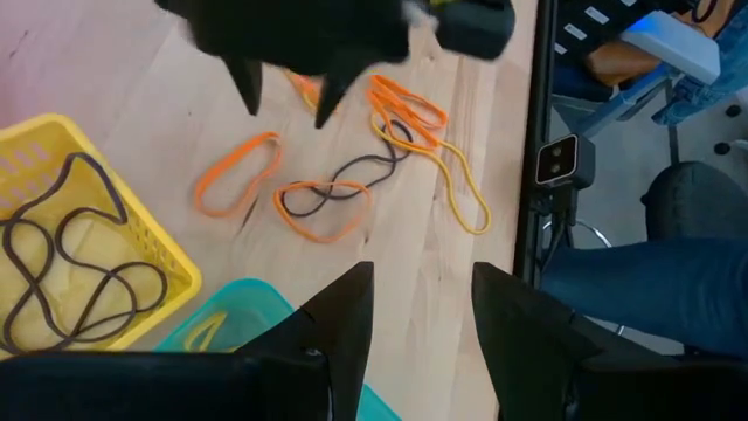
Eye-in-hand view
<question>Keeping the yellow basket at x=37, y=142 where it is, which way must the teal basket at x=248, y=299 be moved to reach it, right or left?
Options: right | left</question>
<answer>left</answer>
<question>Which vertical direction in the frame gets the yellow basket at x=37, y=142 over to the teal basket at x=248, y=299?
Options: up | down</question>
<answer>down</answer>
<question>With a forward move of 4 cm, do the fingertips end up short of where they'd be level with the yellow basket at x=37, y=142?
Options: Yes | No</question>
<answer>Yes</answer>
